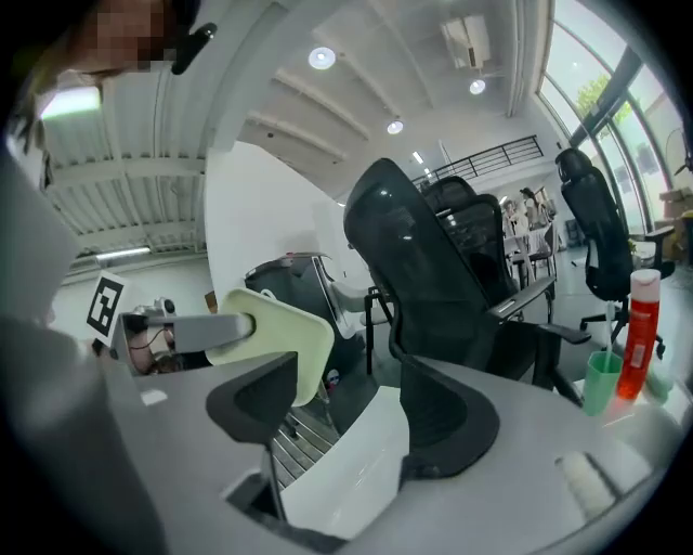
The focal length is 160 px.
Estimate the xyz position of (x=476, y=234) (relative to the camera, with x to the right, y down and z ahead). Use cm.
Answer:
(61.3, -19.1, 65.7)

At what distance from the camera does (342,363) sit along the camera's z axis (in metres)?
1.150

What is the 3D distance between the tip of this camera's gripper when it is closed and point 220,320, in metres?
0.105

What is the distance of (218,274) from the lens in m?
1.034

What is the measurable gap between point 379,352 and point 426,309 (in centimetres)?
109.0

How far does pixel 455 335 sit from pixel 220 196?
1.775 meters

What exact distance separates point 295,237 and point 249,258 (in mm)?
1311

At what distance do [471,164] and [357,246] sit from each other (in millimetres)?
5516

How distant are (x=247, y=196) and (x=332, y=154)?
557.5cm

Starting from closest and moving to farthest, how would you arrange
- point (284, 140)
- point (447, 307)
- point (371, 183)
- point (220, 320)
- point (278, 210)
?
point (220, 320) → point (371, 183) → point (447, 307) → point (278, 210) → point (284, 140)

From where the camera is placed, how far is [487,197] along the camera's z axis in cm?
56.0

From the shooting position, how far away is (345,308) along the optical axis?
122.7cm

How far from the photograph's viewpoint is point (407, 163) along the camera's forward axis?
15.858 feet

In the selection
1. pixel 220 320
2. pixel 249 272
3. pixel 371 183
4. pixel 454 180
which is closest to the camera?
pixel 220 320

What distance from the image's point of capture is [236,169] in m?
1.297

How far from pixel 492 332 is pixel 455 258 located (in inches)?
6.65

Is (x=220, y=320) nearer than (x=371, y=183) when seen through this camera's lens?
Yes

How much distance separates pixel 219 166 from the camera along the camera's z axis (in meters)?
1.097

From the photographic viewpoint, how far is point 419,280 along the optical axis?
1.284 ft

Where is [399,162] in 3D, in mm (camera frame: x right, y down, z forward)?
(1738, -3974, 4962)

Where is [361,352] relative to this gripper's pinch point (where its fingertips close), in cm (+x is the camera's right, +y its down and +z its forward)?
(10.7, 64.5, 125.2)

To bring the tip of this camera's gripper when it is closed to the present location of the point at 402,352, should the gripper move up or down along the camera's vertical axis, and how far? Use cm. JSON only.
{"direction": "down", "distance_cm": 22.5}

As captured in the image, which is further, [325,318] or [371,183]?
[325,318]

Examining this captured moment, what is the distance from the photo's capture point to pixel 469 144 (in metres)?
3.429

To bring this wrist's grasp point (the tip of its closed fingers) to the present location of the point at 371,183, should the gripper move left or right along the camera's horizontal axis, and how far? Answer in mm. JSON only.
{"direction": "right", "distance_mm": 48}

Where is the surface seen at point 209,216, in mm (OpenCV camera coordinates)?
(-1121, -464, 1020)

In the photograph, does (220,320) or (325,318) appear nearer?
(220,320)
